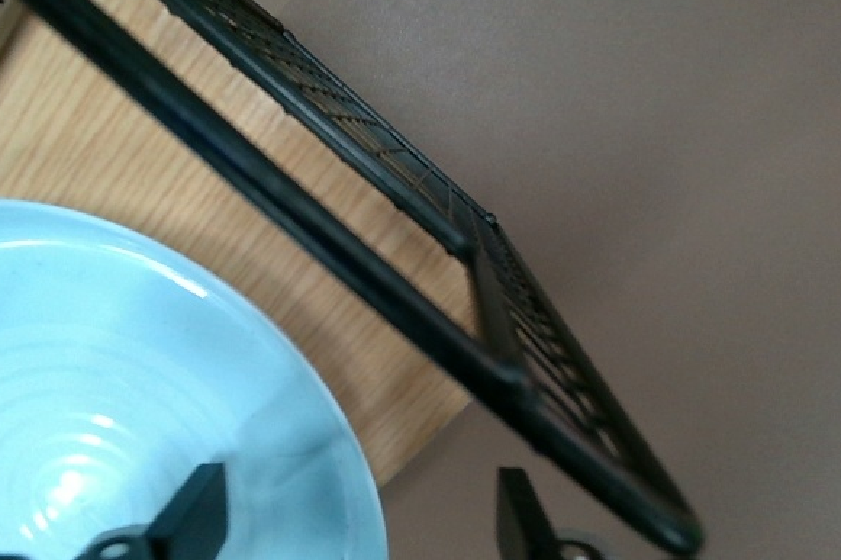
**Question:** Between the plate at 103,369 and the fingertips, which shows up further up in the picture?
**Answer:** In the picture, the plate at 103,369 appears further up.

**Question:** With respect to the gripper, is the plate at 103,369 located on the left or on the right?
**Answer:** Confirmed: left.

